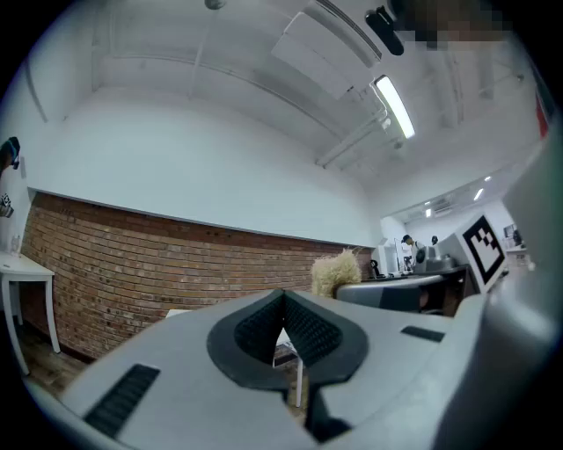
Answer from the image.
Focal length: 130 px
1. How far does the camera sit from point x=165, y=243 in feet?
Roughly 3.0 feet.
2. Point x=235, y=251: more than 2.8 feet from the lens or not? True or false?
true
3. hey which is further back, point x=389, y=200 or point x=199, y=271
That's point x=389, y=200.
